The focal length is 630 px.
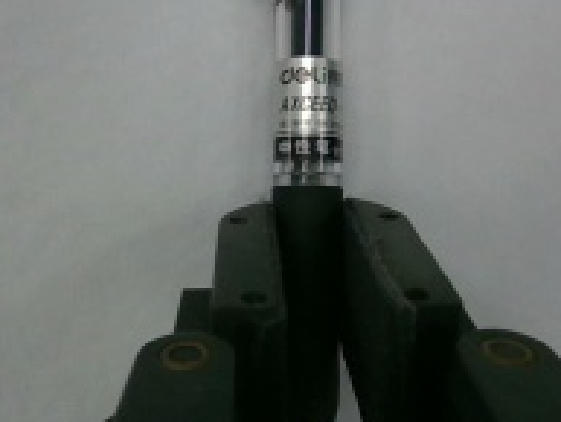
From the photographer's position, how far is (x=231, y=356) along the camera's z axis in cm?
6.6

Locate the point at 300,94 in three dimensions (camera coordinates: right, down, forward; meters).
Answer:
(0.003, -0.017, 0.092)

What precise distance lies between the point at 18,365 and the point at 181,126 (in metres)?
0.05

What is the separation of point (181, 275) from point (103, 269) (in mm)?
14

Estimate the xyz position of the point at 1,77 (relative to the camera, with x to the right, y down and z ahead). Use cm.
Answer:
(-5.0, -2.4, 11.0)

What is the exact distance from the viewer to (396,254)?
3.16 inches

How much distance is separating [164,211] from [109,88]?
0.02 m

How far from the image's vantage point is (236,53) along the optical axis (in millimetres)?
113

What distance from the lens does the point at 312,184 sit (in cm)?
9.0

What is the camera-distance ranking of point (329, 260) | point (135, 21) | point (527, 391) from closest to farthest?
1. point (527, 391)
2. point (329, 260)
3. point (135, 21)

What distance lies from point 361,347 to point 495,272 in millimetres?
43

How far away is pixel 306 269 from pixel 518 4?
0.07 metres

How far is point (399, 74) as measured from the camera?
115mm

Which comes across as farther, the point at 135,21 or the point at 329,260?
the point at 135,21

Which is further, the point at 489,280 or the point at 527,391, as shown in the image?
the point at 489,280

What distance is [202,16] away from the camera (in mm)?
113

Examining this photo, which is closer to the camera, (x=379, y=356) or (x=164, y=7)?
(x=379, y=356)

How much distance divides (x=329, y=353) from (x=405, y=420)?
0.02m

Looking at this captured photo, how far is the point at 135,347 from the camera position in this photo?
4.36 inches

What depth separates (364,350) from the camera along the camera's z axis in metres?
0.08

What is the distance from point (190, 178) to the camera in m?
0.11

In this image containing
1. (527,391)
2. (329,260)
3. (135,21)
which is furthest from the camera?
(135,21)

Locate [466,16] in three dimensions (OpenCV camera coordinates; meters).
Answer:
(0.034, -0.035, 0.116)
